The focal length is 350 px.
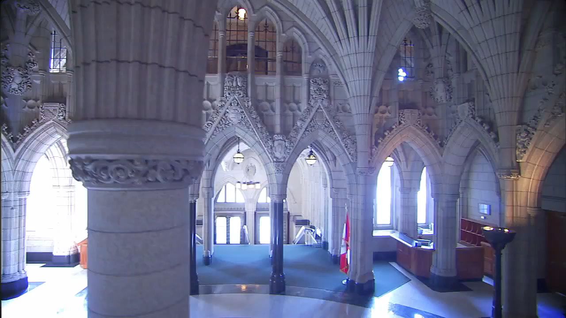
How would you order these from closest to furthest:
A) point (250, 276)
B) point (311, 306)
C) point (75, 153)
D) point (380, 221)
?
point (75, 153) < point (311, 306) < point (250, 276) < point (380, 221)

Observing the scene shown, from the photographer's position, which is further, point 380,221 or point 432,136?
point 380,221

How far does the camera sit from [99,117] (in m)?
2.55

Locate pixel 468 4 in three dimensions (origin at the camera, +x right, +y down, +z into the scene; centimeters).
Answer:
(414, -347, 777)

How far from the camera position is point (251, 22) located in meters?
10.9

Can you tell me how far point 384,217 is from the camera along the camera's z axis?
52.3 ft

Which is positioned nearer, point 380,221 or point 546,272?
point 546,272

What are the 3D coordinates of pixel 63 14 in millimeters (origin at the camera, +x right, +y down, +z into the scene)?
(-6344, -4184, 10031)

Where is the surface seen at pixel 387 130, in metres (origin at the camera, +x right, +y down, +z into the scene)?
(3.33, -0.93, 11.09)

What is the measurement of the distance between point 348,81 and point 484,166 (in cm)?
805

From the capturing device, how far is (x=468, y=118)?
1012cm

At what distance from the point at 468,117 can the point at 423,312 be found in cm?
563

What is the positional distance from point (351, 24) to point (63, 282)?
12003mm

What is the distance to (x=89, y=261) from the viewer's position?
2.66 m

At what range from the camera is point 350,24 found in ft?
30.6

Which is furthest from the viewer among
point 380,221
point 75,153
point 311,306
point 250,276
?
point 380,221

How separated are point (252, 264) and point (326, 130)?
6.11 meters

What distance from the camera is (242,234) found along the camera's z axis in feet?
66.2

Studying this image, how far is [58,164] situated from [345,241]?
11.0m

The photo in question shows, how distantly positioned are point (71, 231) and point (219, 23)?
9.59 metres

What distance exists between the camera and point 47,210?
14.0 m

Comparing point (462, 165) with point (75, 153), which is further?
point (462, 165)

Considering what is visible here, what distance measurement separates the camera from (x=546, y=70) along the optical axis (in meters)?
7.49
